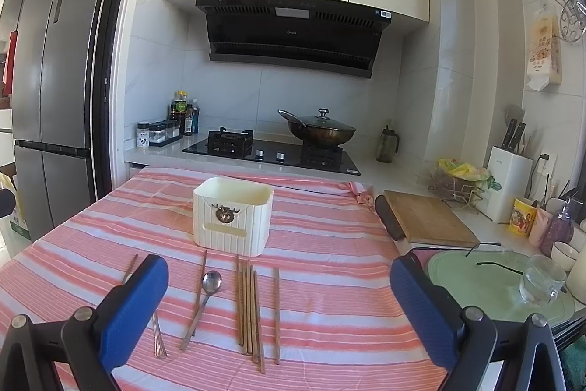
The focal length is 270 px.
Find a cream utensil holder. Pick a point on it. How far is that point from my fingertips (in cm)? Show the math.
Where the fingertips would meet: at (280, 250), depth ≈ 12.9 cm
Cream utensil holder: at (230, 210), depth ≈ 53.0 cm
Ahead = object depth - fingertip depth = 53.0 - 12.9 = 40.1 cm
Right of the fingertips ≈ -9.6 cm
Down from the fingertips ≈ 3.2 cm
Total distance = √(ahead² + right² + down²) = √(40.1² + (-9.6)² + 3.2²) = 41.4 cm
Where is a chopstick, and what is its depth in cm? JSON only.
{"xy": [261, 356], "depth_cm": 31.7}
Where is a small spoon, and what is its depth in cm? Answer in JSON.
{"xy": [213, 279], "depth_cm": 44.9}
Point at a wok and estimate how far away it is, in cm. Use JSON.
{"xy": [320, 131], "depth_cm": 109.6}
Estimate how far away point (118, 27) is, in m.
0.81
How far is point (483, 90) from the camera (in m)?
0.80
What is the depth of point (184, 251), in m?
0.54
